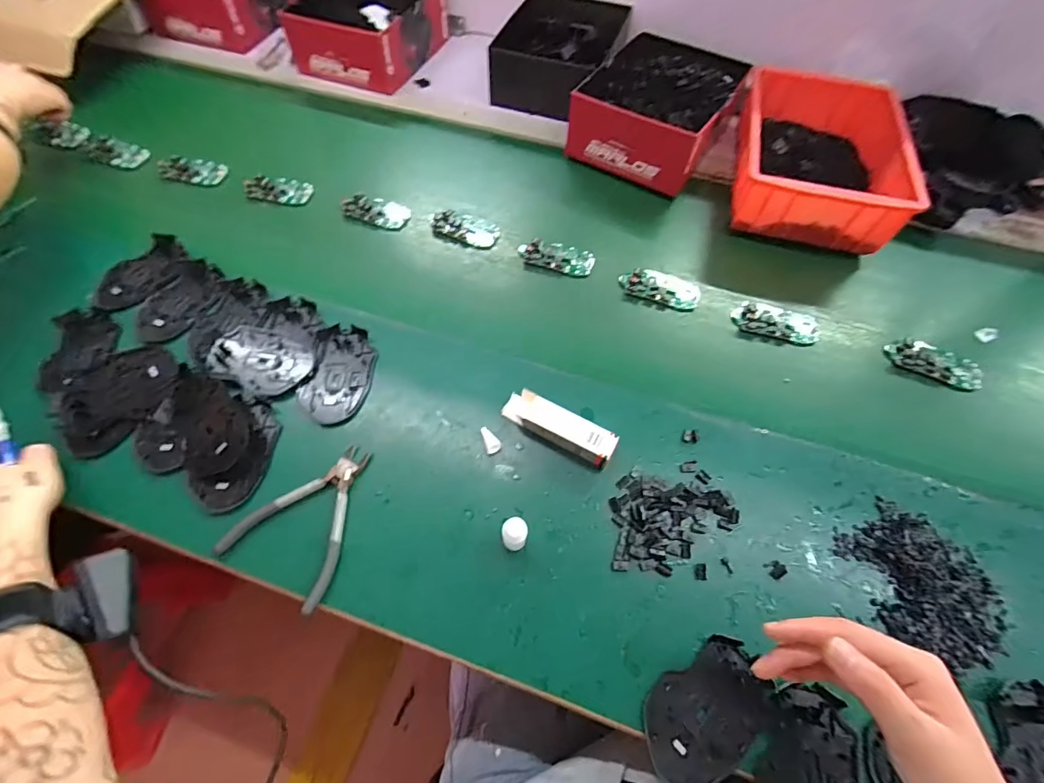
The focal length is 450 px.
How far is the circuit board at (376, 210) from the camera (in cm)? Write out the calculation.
Edges: (341, 204), (409, 220)
Real size across the view: about 9.8 cm
Apparent size = sqrt((409 - 341)^2 + (220 - 204)^2) = 70 px
Distance from the camera = focal length * real size / apparent size = 450 * 9.8 / 70 = 63.0 cm
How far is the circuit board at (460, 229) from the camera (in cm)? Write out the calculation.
Edges: (431, 218), (498, 240)
Real size across the view: about 9.7 cm
Apparent size = sqrt((498 - 431)^2 + (240 - 218)^2) = 71 px
Distance from the camera = focal length * real size / apparent size = 450 * 9.7 / 71 = 61.5 cm
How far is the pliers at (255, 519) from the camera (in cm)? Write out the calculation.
Edges: (214, 555), (370, 455)
Real size across the view: about 17.7 cm
Apparent size = sqrt((370 - 214)^2 + (555 - 455)^2) = 185 px
Distance from the camera = focal length * real size / apparent size = 450 * 17.7 / 185 = 43.1 cm
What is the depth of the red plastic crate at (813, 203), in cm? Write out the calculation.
Edges: (730, 199), (929, 199)
Real size across the view: about 28.2 cm
Apparent size = 929 - 730 = 199 px
Distance from the camera = focal length * real size / apparent size = 450 * 28.2 / 199 = 63.8 cm
